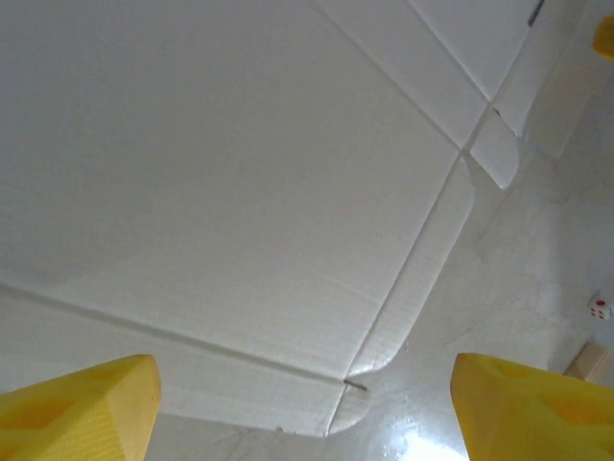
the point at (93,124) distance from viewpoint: 11 cm
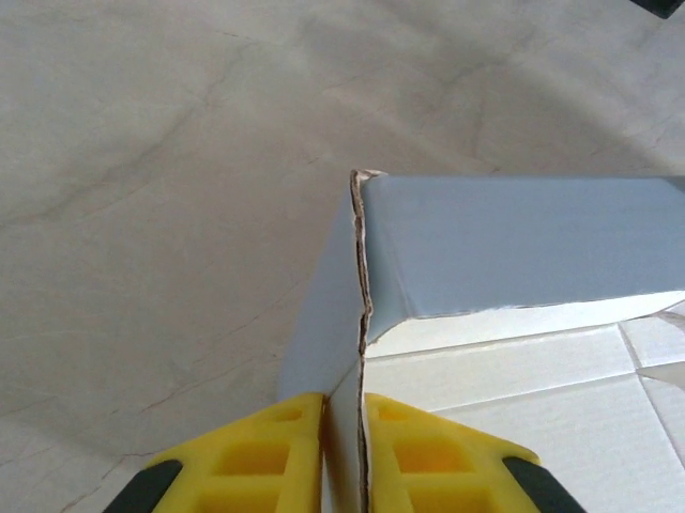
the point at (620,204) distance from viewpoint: 9 cm
